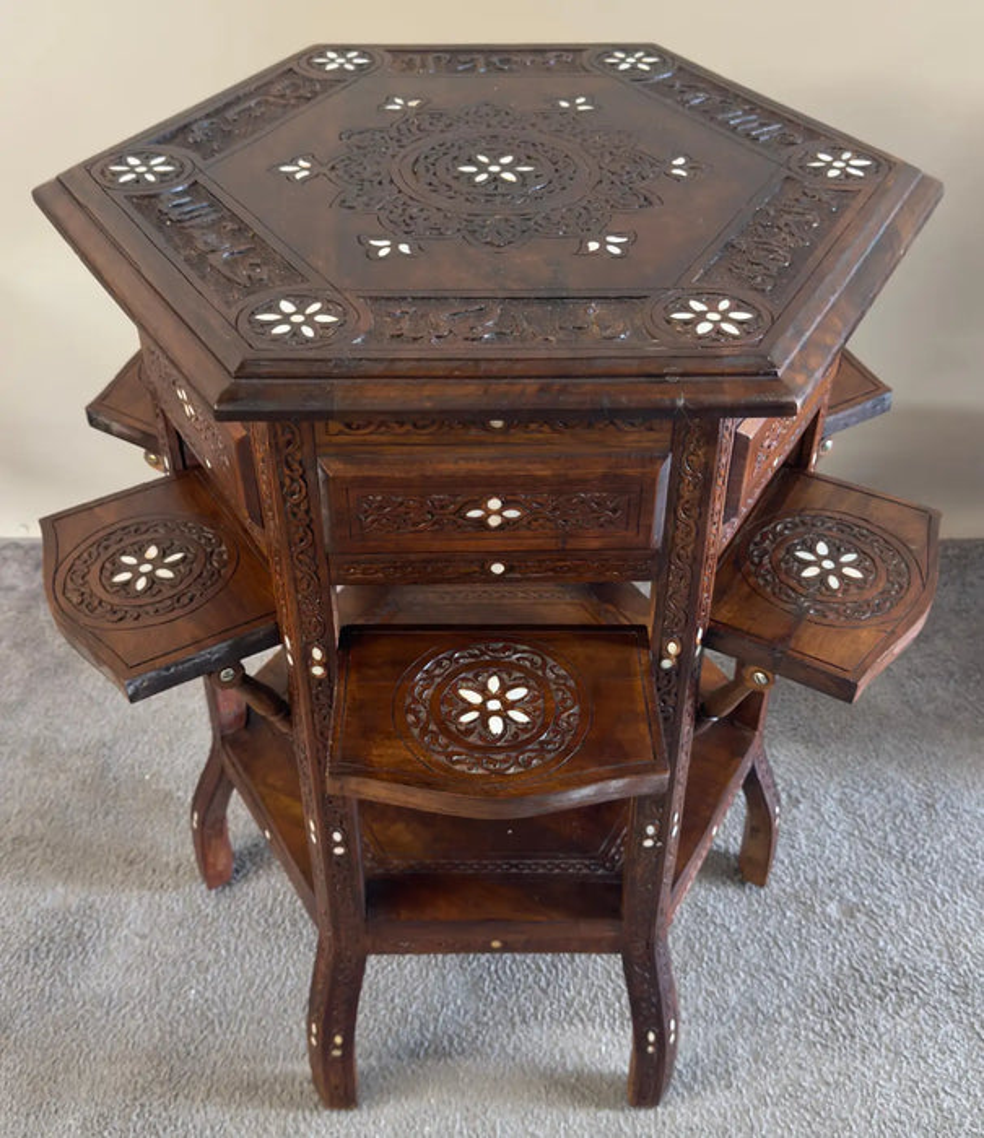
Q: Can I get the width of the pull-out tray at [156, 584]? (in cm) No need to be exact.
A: about 18 cm
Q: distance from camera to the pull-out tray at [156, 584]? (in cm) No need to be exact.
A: about 131 cm
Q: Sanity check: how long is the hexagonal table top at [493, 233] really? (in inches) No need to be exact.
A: about 23 in
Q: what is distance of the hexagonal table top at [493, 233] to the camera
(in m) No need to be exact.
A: about 1.23 m
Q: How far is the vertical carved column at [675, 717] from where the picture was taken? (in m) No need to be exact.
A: about 1.27 m
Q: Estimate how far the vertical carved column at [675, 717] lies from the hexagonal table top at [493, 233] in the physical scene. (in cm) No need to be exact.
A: about 35 cm
